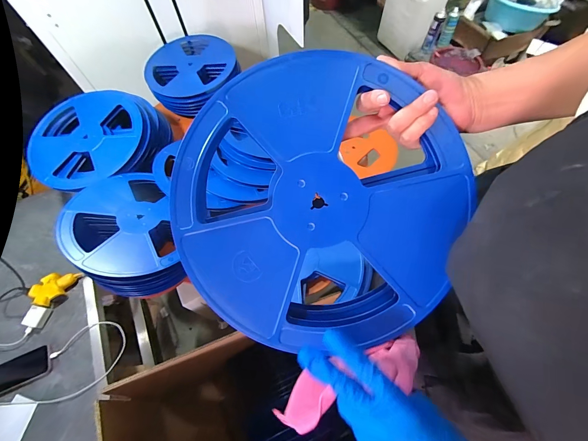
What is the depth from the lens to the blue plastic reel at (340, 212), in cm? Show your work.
Opposite edges: (169, 202), (476, 200)
Physical size across the view: about 34.4 cm
Size in pixels = sqrt((476 - 169)^2 + (202 - 200)^2) = 307 px
Focal length: about 280 px
Distance = focal length * physical size / size in pixels = 280 * 34.4 / 307 = 31.4 cm
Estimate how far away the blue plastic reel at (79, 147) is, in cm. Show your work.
Opposite edges: (26, 157), (146, 102)
Physical size across the view: about 38.5 cm
Size in pixels = sqrt((146 - 26)^2 + (157 - 102)^2) = 132 px
Distance = focal length * physical size / size in pixels = 280 * 38.5 / 132 = 81.7 cm
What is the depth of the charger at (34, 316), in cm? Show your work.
Opposite edges: (21, 324), (52, 309)
Physical size across the view: about 9.5 cm
Size in pixels = sqrt((52 - 21)^2 + (324 - 309)^2) = 34 px
Distance = focal length * physical size / size in pixels = 280 * 9.5 / 34 = 78.2 cm
